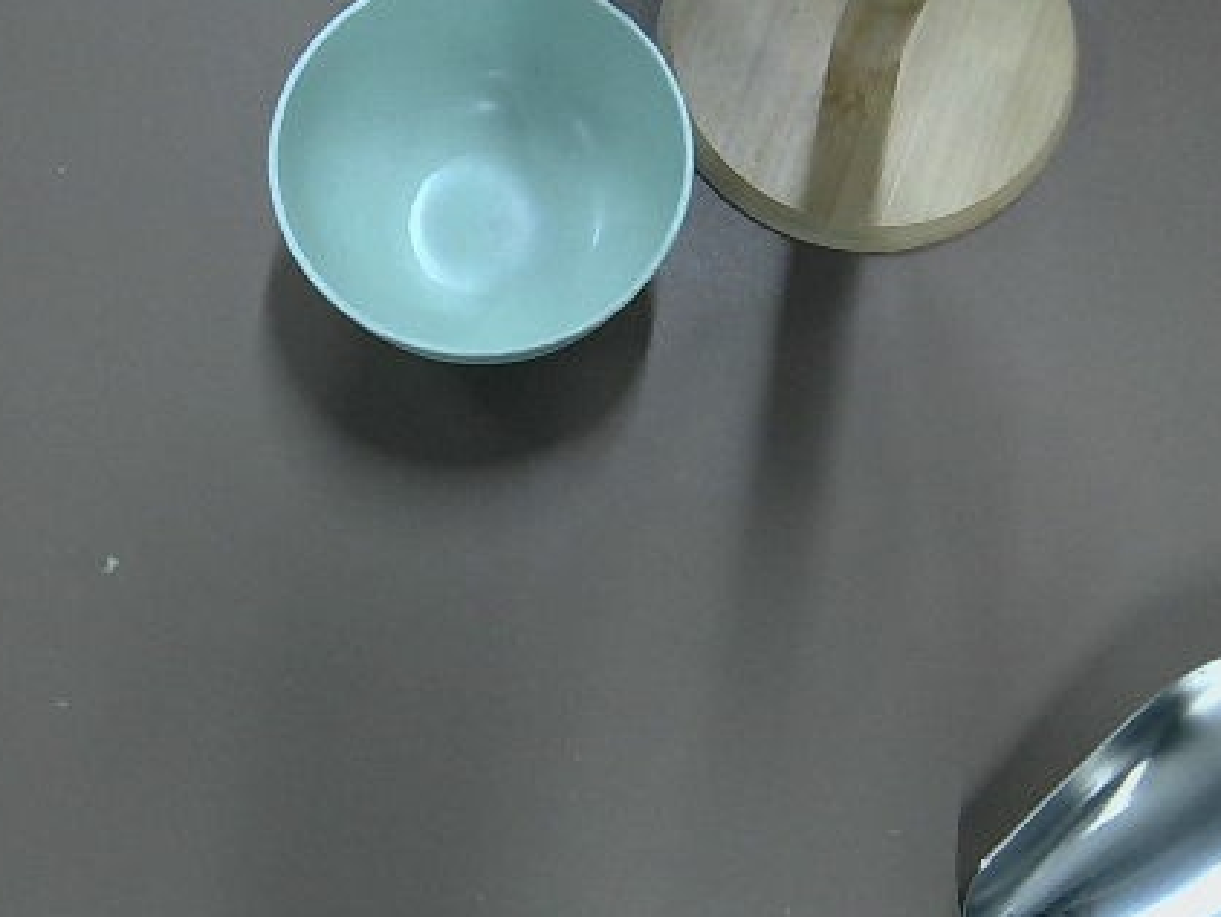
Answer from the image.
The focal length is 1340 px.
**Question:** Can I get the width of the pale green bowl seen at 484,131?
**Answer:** Approximately 5.2 inches.

